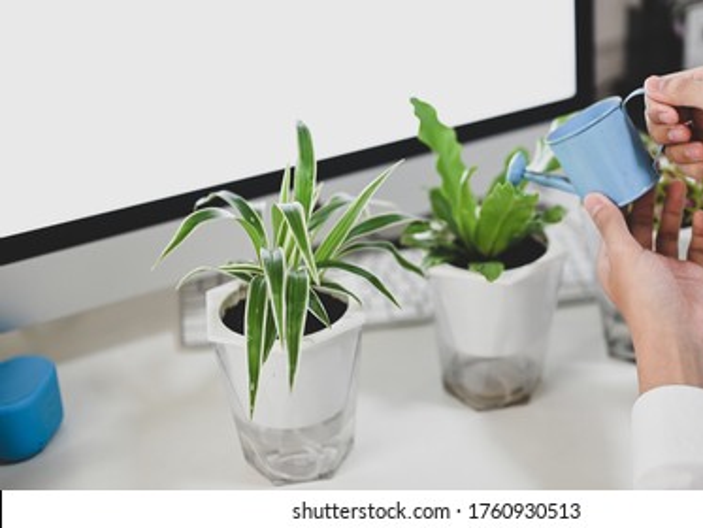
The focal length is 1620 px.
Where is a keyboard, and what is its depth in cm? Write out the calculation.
Pixel: (421, 293)
Edges: (357, 295), (592, 261)
Size in pixels = √((592 − 357)² + (295 − 261)²) = 237 px
True size ≈ 18.3 cm
Distance = focal length × true size ÷ size in pixels = 1620 × 18.3 ÷ 237 = 125.1 cm
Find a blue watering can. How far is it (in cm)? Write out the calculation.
Pixel: (596, 155)
Edges: (509, 166), (645, 148)
Size in pixels = √((645 − 509)² + (166 − 148)²) = 137 px
True size ≈ 8.7 cm
Distance = focal length × true size ÷ size in pixels = 1620 × 8.7 ÷ 137 = 102.9 cm
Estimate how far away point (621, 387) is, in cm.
114.4
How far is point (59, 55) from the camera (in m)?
1.005
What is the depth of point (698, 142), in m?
1.111
